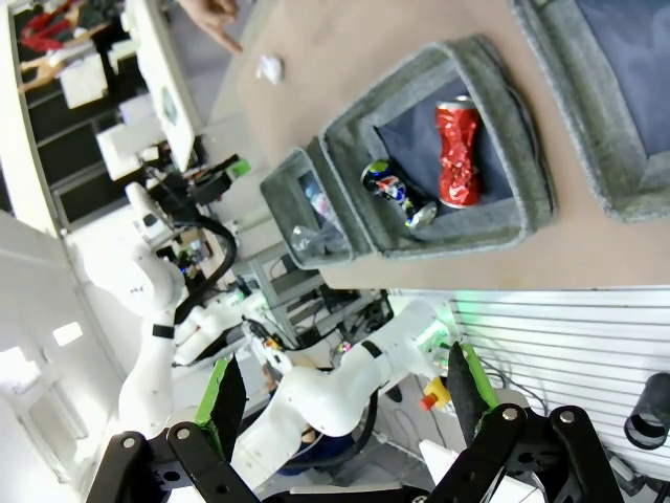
Which is the more faraway one, point (66, 65) or point (93, 431)?
Answer: Point (66, 65)
In this picture, how far from the camera is point (536, 88)? I need it in inches.
Answer: ~12.8 inches
Estimate the real-world distance between point (66, 65) and point (536, 88). I need it in inches.
Answer: ~200.9 inches
Tell which is farther away: point (19, 230) or point (611, 419).
Answer: Point (19, 230)
